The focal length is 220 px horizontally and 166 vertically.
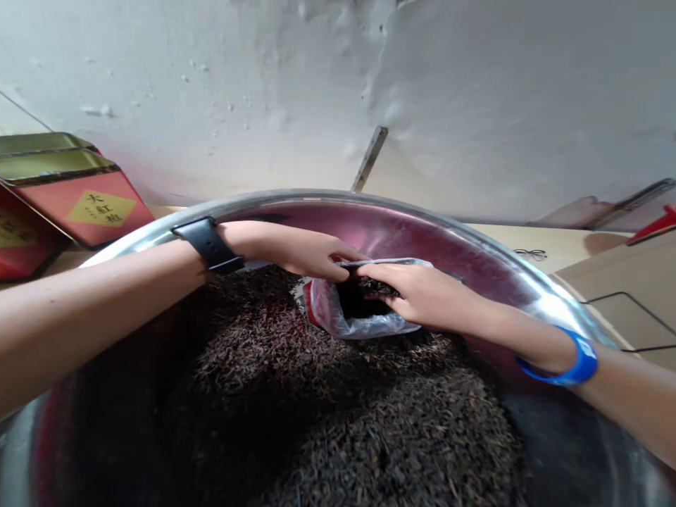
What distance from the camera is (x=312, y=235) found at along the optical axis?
8.41 inches

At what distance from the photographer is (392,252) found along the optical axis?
50.3cm

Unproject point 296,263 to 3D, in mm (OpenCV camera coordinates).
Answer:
(-37, 11, 196)

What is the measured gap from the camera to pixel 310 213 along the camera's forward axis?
41.9 centimetres

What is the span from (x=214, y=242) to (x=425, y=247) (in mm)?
409

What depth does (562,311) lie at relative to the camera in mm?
305

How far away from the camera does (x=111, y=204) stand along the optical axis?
37.9 cm

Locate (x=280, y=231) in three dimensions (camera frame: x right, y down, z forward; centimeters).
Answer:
(-4.9, -2.5, 18.8)

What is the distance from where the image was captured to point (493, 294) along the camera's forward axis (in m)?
0.387

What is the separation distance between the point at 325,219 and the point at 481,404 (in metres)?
0.412

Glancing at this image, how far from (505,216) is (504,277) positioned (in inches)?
25.60

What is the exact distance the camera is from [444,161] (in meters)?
0.587

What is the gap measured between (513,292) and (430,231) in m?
0.187

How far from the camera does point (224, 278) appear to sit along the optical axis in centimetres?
36.4

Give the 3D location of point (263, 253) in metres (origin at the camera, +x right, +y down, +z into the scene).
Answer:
(-0.061, 0.000, 0.179)

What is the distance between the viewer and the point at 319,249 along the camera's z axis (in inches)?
8.25
